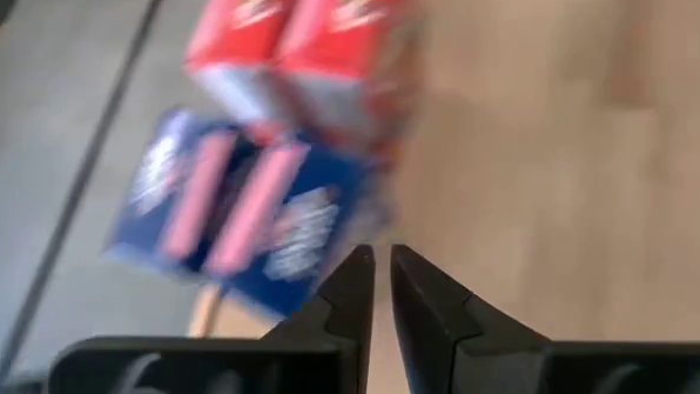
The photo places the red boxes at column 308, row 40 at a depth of 0.17 m.
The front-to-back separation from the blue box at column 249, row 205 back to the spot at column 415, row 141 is 0.12 m.
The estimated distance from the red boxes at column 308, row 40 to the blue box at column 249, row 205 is 0.08 m.
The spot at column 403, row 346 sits 0.09 m from the camera.
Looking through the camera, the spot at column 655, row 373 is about 0.04 m away.
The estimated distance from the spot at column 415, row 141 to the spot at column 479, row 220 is 0.07 m.
